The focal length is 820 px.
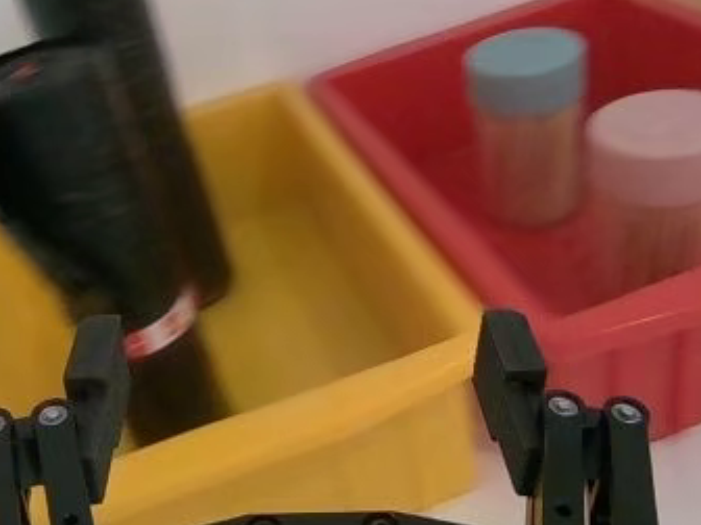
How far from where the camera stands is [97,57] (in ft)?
0.770

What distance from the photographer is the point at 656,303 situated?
0.257 m

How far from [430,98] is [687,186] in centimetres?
19.0

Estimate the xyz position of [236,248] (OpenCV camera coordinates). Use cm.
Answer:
(-6.2, -0.7, 44.3)

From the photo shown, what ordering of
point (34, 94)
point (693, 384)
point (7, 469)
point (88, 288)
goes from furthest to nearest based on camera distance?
1. point (693, 384)
2. point (88, 288)
3. point (34, 94)
4. point (7, 469)

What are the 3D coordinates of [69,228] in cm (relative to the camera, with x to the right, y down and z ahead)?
(-8.3, -1.0, 23.5)

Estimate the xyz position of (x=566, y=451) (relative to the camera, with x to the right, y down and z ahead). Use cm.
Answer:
(3.7, 3.3, 14.6)

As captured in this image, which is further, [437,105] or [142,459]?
[437,105]

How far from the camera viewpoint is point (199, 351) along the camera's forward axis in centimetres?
29.2

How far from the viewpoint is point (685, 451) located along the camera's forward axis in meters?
0.305

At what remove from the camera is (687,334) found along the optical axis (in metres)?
0.270

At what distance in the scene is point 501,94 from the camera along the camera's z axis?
374mm

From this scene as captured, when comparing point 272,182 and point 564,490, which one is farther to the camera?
point 272,182

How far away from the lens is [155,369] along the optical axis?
0.276 m

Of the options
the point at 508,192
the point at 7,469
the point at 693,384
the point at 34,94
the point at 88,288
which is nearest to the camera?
the point at 7,469

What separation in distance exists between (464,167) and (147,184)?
0.808ft

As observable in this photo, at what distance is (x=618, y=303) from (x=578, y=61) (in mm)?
152

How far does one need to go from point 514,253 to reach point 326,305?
0.094 m

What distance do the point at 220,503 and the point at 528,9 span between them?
1.090ft

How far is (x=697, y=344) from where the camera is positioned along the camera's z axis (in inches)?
10.93

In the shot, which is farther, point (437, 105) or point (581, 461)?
point (437, 105)

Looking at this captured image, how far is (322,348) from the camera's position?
0.370m

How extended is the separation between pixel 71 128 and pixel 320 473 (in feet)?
0.423
